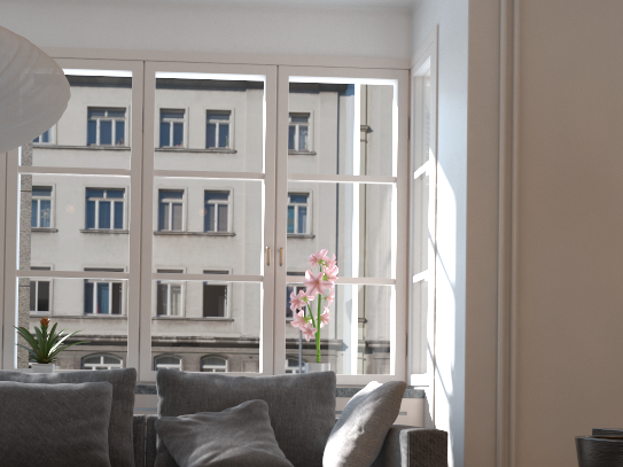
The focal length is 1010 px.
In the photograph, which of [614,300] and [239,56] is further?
[239,56]

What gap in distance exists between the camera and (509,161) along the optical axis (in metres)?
4.52

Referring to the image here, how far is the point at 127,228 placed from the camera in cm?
6008

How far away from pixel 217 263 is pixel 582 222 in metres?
55.2

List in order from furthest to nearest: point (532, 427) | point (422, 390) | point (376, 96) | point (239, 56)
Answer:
point (376, 96) > point (239, 56) > point (422, 390) > point (532, 427)

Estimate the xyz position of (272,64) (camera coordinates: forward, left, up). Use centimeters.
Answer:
(542, 21, 86)

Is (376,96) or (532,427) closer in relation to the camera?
(532,427)

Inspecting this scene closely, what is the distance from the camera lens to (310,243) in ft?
193

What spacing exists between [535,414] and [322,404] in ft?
2.99

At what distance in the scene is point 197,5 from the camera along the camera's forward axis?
5403mm

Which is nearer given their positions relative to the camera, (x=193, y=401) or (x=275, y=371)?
(x=193, y=401)

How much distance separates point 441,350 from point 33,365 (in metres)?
1.93

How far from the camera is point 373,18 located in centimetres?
554

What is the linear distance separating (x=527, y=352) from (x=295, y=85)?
5659 cm

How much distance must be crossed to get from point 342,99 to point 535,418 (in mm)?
56046

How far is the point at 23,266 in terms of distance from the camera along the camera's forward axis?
5895cm

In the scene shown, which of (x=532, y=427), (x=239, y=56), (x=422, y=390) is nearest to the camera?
(x=532, y=427)

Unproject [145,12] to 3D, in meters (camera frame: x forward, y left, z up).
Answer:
(5.36, 0.86, 1.13)

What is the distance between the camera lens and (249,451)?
160 inches

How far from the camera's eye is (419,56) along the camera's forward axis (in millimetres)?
5344

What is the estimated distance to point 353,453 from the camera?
3.85m

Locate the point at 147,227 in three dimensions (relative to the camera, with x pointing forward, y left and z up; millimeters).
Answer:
(5179, 837, 32)

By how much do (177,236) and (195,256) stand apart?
1.61 metres
